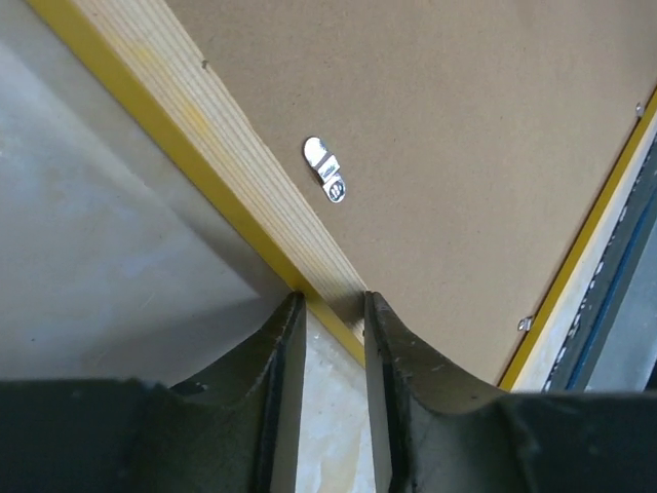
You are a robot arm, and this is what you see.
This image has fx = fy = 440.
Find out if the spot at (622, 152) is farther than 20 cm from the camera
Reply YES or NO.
YES
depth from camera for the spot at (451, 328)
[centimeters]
22.9 cm
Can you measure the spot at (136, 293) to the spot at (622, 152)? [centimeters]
39.1 cm
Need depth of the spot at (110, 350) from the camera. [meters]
0.113 m
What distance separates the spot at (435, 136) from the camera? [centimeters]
18.2 cm
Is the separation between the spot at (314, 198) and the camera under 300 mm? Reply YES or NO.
YES
